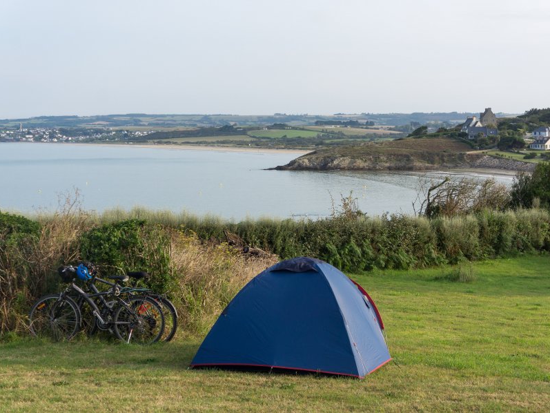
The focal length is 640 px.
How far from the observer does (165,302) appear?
980 centimetres

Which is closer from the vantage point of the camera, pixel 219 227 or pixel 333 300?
pixel 333 300

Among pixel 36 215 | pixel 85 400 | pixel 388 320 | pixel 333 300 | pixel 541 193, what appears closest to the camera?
pixel 85 400

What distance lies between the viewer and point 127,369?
8065mm

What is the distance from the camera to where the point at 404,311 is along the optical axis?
1366cm

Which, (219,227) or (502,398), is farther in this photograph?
(219,227)

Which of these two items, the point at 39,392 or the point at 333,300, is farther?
the point at 333,300

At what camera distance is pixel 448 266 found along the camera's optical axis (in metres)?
22.8

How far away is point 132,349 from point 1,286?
2650 mm

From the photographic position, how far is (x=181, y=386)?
7.38m

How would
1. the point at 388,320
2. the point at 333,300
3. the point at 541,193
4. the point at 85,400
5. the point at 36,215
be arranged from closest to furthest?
the point at 85,400, the point at 333,300, the point at 388,320, the point at 36,215, the point at 541,193

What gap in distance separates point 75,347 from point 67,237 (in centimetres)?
224

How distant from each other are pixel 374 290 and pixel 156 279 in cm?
799

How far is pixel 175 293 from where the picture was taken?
10852 mm

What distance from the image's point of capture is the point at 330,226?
21.9 m

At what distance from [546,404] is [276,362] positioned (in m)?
3.21

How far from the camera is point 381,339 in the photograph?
29.4 feet

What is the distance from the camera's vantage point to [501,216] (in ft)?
81.8

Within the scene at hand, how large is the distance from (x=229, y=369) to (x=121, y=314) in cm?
228

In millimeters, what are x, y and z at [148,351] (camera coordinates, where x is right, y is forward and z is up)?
(-1819, 9307, -2084)

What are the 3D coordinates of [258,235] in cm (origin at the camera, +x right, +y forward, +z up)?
(-54, 2114, -96)

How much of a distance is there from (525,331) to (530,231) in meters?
15.0

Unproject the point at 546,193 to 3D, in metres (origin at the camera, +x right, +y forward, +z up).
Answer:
(12.23, 28.73, 0.60)
